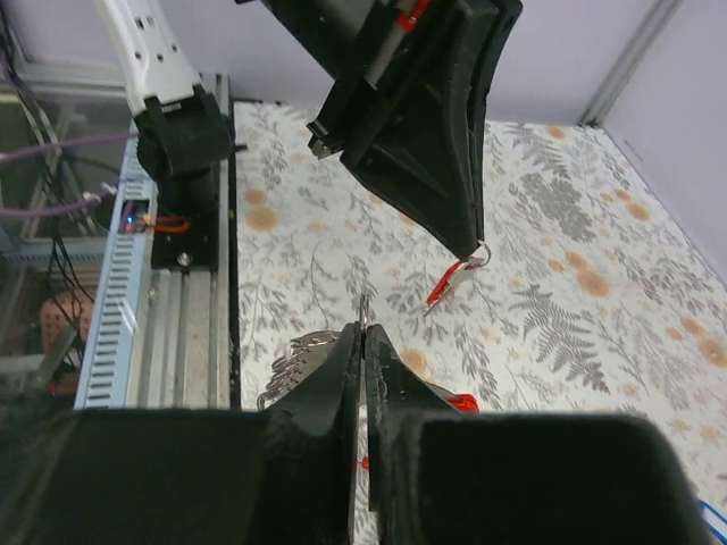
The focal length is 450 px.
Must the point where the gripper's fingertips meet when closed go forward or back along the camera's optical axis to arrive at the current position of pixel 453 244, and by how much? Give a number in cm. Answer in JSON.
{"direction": "forward", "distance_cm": 9.0}

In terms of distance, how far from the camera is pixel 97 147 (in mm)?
585

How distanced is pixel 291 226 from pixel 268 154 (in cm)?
14.0

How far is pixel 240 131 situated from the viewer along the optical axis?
0.651 m

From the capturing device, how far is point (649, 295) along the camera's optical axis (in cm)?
61.5

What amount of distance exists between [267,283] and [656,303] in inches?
20.57

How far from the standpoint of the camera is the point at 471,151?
0.219 meters

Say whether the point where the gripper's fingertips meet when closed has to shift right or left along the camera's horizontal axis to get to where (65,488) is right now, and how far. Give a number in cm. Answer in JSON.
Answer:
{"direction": "left", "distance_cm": 2.0}

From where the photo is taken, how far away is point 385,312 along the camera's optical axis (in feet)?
1.669

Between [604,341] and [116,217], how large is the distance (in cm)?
60.7

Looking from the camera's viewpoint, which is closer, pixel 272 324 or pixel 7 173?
pixel 272 324

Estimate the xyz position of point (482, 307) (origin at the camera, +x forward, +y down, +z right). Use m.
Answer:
(0.541, 0.036, 0.140)

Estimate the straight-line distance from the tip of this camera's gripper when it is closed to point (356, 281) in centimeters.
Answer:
37.9

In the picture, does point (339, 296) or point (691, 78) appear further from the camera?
point (691, 78)

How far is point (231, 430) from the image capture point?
0.033 m

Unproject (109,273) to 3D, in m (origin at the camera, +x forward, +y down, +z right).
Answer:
(0.469, -0.005, -0.274)

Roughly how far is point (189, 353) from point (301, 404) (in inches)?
15.43

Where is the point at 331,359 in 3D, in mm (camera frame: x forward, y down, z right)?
(109, 20, -9)

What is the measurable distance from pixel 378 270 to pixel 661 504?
0.515 m

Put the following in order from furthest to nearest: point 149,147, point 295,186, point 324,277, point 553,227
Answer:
point 553,227, point 295,186, point 324,277, point 149,147

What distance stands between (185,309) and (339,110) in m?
0.329

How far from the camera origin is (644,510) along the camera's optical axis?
1.17 inches

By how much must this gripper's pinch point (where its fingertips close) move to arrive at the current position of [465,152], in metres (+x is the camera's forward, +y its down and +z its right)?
(0.062, -0.078, 0.047)

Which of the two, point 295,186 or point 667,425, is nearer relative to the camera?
point 667,425

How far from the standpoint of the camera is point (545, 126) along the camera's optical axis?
837 mm

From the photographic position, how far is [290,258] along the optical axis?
1.735 feet

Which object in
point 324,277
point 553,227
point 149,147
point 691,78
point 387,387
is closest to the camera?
point 387,387
